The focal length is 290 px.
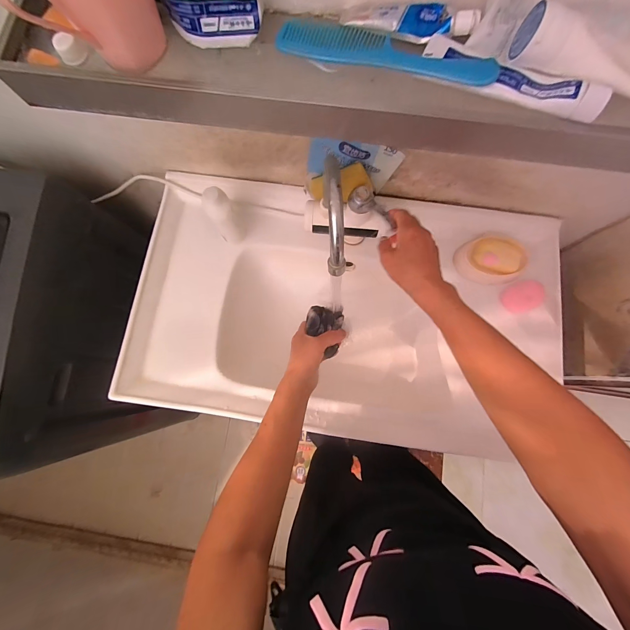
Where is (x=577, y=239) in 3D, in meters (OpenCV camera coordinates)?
(0.539, -0.154, 0.593)

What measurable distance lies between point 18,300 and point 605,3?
0.842m

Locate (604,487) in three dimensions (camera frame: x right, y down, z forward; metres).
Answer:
(0.218, 0.130, 0.218)

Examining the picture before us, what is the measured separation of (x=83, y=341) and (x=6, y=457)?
22.2 cm

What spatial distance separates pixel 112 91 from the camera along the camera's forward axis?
10.91 inches

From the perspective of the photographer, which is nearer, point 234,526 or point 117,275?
point 234,526

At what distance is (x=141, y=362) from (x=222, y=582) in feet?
1.320

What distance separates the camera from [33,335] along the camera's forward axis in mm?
512

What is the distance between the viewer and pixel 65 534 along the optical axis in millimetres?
1207

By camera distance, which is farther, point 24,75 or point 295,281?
point 295,281

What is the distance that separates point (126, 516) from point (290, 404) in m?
1.353

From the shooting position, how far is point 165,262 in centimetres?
58.0

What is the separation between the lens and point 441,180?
0.507 m

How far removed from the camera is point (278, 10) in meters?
0.302

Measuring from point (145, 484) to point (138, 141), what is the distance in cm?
133.8

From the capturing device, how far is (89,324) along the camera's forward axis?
0.614 m

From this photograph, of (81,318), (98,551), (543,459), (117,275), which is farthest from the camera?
(98,551)

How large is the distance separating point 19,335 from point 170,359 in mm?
237

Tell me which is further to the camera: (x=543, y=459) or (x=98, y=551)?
(x=98, y=551)

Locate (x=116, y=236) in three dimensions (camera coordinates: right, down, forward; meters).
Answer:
(-0.455, -0.179, 0.664)

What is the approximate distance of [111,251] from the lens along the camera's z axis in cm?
65.9

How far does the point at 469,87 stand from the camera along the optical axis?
259mm

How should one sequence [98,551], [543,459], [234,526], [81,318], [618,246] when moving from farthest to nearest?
[98,551] > [81,318] > [618,246] > [234,526] > [543,459]
